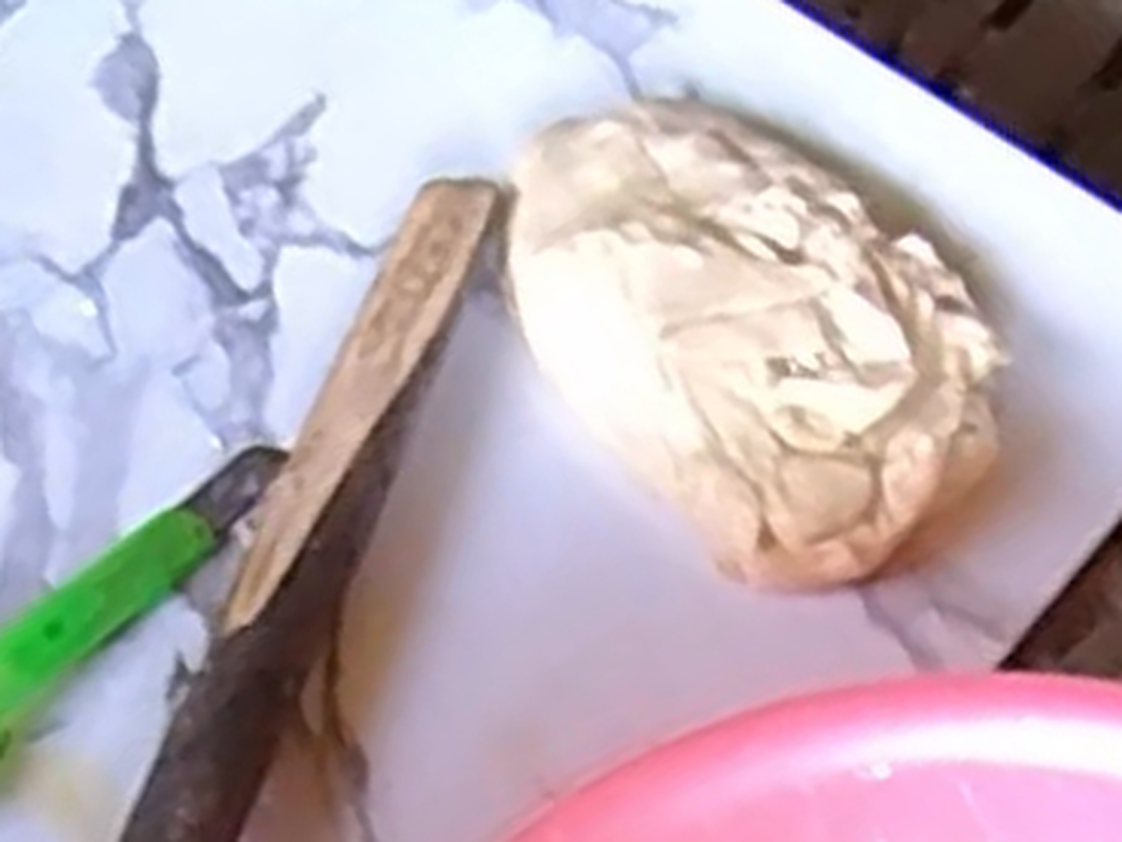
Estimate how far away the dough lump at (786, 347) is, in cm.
71.0
